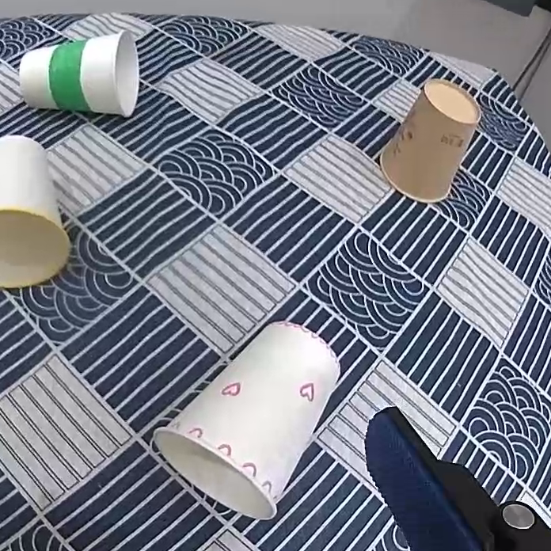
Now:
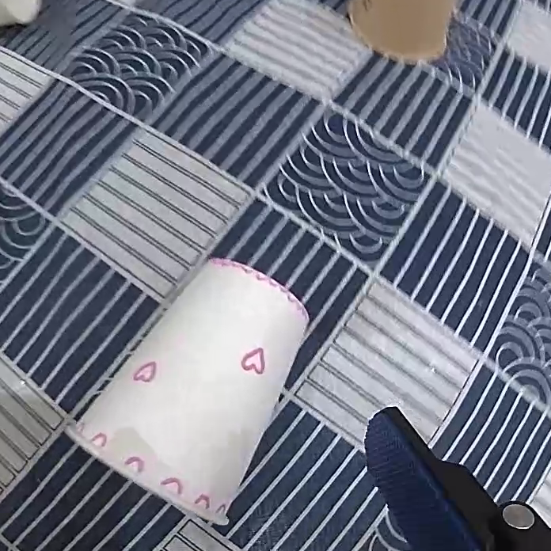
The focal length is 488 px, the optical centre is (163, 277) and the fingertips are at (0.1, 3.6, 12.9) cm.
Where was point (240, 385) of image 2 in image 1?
[291, 412]
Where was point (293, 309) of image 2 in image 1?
[332, 362]
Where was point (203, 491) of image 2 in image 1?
[248, 500]
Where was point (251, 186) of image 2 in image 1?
[296, 280]
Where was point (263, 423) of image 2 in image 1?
[300, 448]
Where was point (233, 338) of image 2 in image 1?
[294, 371]
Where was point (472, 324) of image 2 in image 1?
[451, 400]
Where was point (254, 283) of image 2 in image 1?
[306, 338]
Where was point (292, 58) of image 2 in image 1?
[334, 188]
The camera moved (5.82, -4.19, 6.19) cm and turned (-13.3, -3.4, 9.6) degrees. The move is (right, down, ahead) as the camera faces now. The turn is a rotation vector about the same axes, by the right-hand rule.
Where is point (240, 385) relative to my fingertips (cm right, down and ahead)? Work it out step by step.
In image 1: (291, 412)
Lens distortion: small
With the camera's turn undone = (291, 412) rotated by (13.3, 3.4, -9.6) degrees = (329, 272)
Parallax in y = 272 - 385 = -113 px
Pixels from centre = 272 - 277 = -5 px
Depth = (focal length · move down - pixels from centre · move ahead) / parallax = (488 · (-4.19) - (-5) · 6.19) / (-113) = (-2044.72 - (-30.95)) / (-113) = -2013.77 / (-113) = 17.8 cm
Right of the camera = (x - centre x) · depth / focal length = (240 - 163) · 17.8 / 488 = 2.8 cm
Down from the camera = (y - centre y) · depth / focal length = (385 - 277) · 17.8 / 488 = 3.9 cm
From the fingertips = (right, down, depth) - fingertips = (2.8, 3.9, 17.8) - (0.1, 3.6, 12.9) = (2.7, 0.3, 4.9) cm
Between the fingers? no
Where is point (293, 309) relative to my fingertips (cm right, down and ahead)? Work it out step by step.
In image 1: (332, 362)
Lens distortion: small
With the camera's turn undone = (332, 362) rotated by (13.3, 3.4, -9.6) degrees = (366, 217)
Parallax in y = 217 - 309 = -92 px
Pixels from centre = 217 - 277 = -60 px
Depth = (focal length · move down - pixels from centre · move ahead) / parallax = (488 · (-4.19) - (-60) · 6.19) / (-92) = (-2044.72 - (-371.4)) / (-92) = -1673.32 / (-92) = 18.2 cm
Right of the camera ≈ 5.0 cm
Down from the camera ≈ 1.2 cm
From the fingertips = (right, down, depth) - fingertips = (5.0, 1.2, 18.2) - (0.1, 3.6, 12.9) = (4.9, -2.4, 5.3) cm
Between the fingers? no
